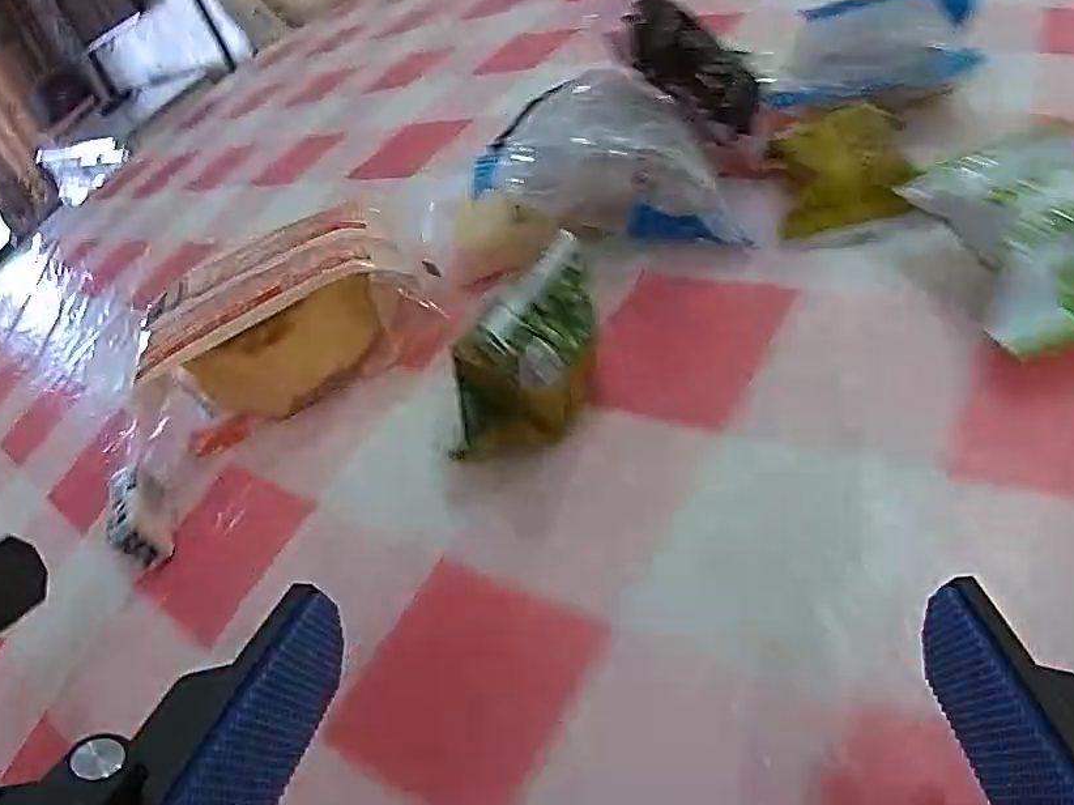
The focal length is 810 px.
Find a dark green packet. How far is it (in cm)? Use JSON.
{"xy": [529, 366], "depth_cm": 19.6}
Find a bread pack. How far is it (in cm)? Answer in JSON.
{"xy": [278, 320], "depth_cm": 24.3}
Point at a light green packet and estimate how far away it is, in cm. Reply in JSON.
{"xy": [1049, 254], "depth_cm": 17.8}
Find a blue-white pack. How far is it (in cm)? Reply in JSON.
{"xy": [879, 37], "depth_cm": 27.6}
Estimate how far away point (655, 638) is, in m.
0.17
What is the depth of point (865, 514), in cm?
17.3
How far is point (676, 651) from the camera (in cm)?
16.3
